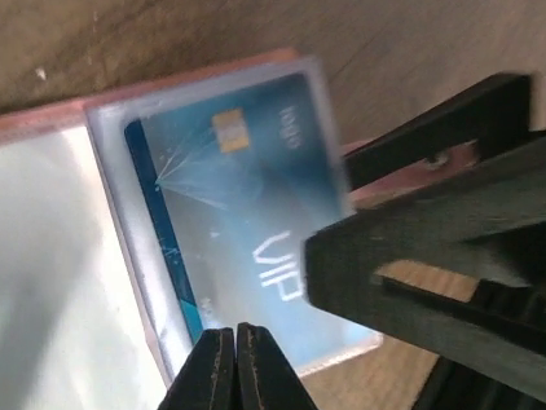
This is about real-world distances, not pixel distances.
The estimated distance from pixel [105, 42] to pixel [471, 172] is 4.0 inches.
The estimated distance from pixel [359, 400] to pixel [74, 57] is 6.6 inches.
The estimated distance from pixel [308, 113] to pixel [359, 392] is 4.7 inches.
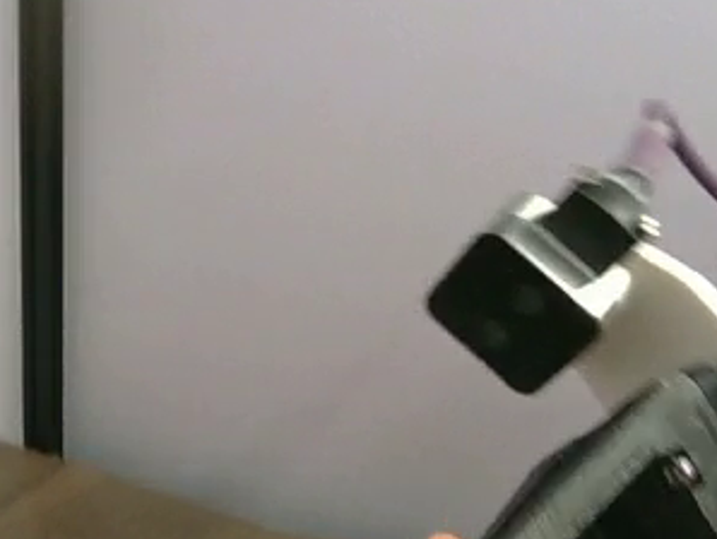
The estimated distance from pixel [482, 104] to pixel [643, 410] is 19.9 inches.
The estimated distance from pixel [63, 357] to pixel [451, 39] is 19.0 inches.
The estimated distance from pixel [311, 92] to pixel [121, 27] is 7.4 inches.
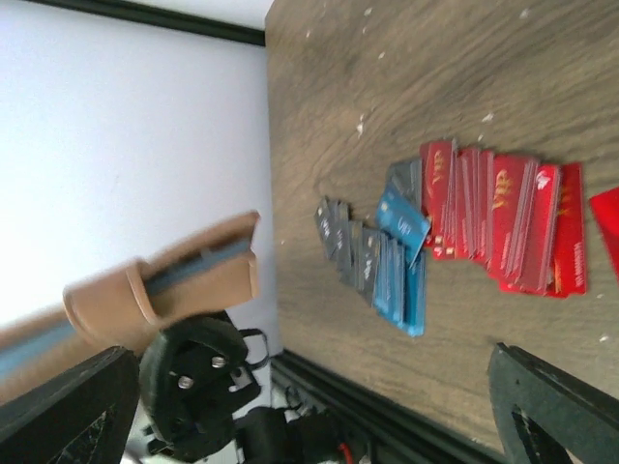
The estimated distance from pixel [488, 417] to pixel [429, 27] is 14.1 inches.
The estimated distance from pixel [327, 380] to pixel [603, 281] is 16.7 inches.
The estimated distance from pixel [581, 138] to pixel [413, 441] is 12.9 inches.
